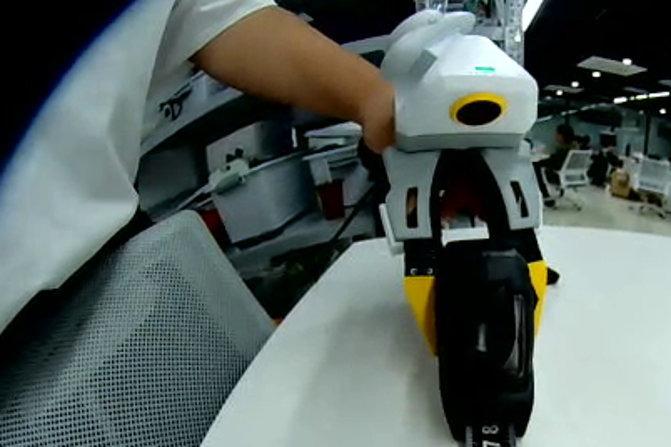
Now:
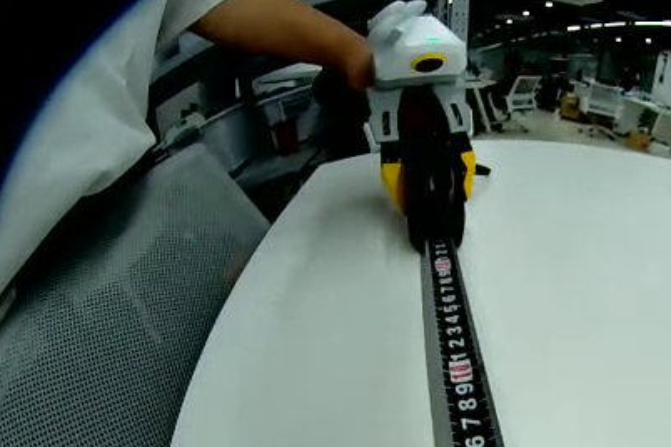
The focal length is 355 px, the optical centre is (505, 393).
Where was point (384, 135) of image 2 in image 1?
[409, 228]
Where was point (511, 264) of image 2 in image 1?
out of view
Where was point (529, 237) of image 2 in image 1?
[615, 416]
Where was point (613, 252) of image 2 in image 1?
out of view
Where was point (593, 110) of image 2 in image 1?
[643, 187]
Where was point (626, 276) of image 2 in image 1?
out of view
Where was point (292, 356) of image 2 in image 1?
out of view
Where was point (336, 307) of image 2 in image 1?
out of view
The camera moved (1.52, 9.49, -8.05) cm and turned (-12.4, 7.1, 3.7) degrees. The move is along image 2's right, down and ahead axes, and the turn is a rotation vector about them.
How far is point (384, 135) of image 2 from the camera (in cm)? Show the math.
Same point in image 1: (409, 228)
Lens distortion: too large to triangulate
Estimated depth ≈ 23.6 cm
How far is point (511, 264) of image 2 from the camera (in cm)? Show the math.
Same point in image 1: out of view, so can't triangulate
Estimated depth ≈ 24.2 cm
